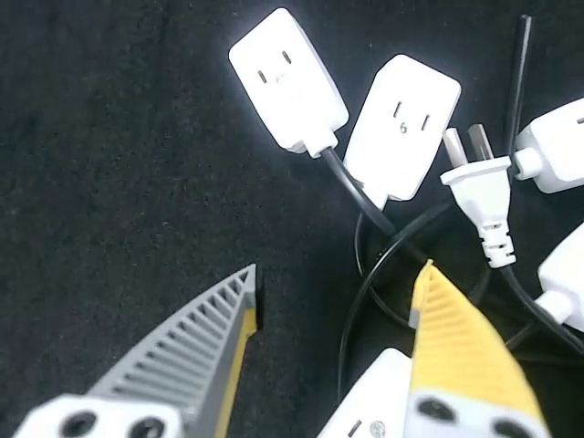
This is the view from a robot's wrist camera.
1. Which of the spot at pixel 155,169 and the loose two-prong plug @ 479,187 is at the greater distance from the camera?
My answer is the spot at pixel 155,169.
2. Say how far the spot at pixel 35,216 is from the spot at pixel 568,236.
roughly 0.205 m
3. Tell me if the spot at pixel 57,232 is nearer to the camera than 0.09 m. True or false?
false
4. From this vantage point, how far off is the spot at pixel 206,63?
Roughly 0.180 m.
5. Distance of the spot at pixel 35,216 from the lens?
Its depth is about 0.170 m.
